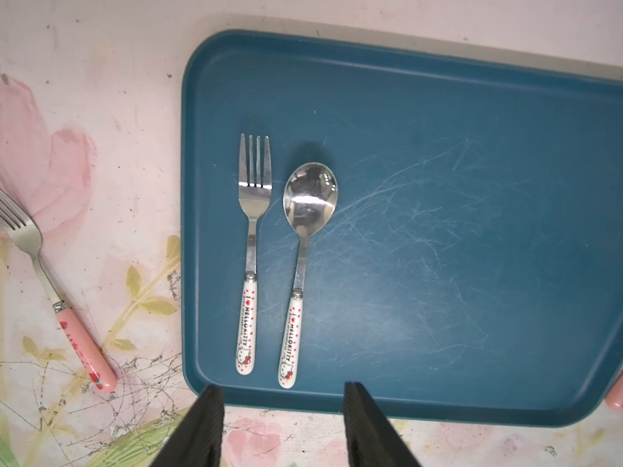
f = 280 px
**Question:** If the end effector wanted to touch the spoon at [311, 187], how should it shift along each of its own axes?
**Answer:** Right 1.8 cm, up 3.5 cm, forward 11.9 cm

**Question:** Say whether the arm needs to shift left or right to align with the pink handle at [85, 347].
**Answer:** Left

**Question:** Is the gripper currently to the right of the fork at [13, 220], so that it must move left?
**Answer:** Yes

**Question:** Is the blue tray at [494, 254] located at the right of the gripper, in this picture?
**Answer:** Yes

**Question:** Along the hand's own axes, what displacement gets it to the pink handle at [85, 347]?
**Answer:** Left 16.5 cm, down 8.9 cm, forward 10.8 cm

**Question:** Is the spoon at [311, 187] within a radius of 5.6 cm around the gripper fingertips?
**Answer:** No

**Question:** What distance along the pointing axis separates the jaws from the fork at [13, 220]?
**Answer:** 13.1 cm

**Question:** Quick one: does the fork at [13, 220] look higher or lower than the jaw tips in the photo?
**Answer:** Higher

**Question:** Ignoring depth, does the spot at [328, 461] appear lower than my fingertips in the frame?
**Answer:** Yes

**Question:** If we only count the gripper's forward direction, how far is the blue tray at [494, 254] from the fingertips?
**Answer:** 12.7 cm

